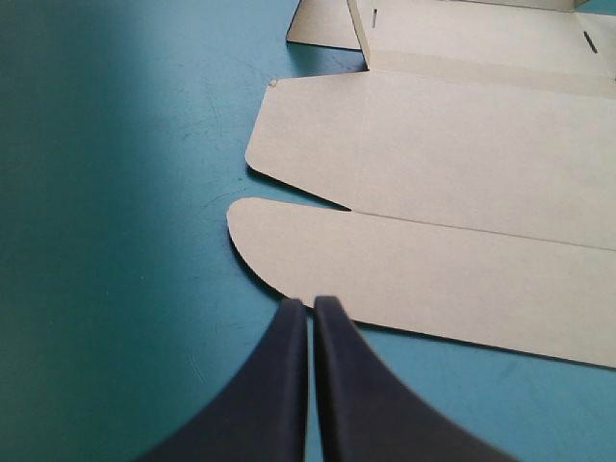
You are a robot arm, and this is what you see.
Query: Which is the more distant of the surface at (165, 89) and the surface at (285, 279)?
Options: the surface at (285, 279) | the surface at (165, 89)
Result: the surface at (165, 89)
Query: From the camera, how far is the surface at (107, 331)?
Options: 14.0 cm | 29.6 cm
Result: 29.6 cm
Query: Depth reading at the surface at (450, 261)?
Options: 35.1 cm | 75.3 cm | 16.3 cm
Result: 35.1 cm
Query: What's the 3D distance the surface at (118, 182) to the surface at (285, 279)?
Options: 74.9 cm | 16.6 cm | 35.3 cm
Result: 16.6 cm
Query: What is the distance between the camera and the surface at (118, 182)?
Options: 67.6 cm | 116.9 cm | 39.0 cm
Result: 39.0 cm
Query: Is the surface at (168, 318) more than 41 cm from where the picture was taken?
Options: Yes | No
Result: No
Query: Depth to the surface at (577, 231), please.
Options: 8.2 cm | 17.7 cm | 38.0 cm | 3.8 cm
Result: 38.0 cm
